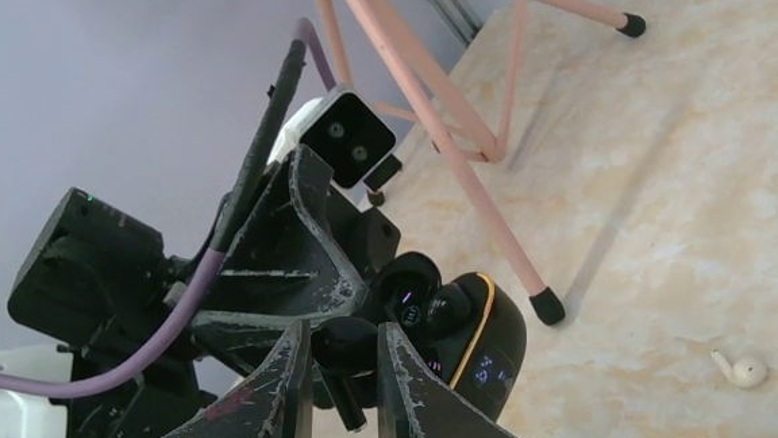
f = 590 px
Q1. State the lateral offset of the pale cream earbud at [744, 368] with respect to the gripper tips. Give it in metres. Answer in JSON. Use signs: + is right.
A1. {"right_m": 0.216}

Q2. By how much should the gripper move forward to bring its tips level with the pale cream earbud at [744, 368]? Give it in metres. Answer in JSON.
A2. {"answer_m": 0.079}

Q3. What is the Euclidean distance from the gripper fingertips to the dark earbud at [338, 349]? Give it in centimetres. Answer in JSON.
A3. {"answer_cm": 0.8}

